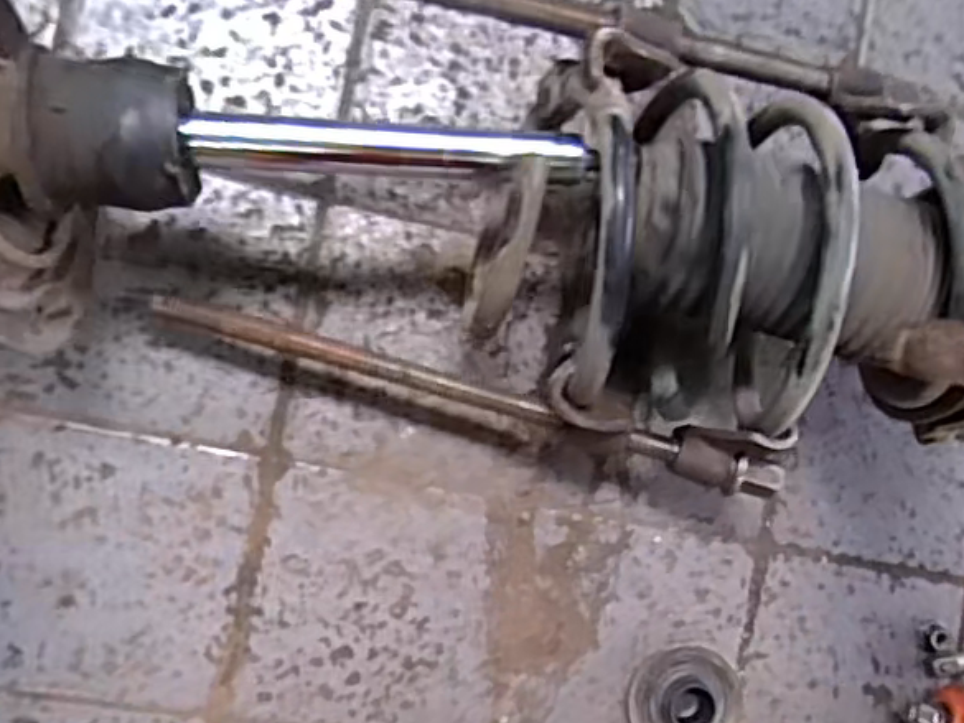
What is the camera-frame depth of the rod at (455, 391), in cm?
50.4
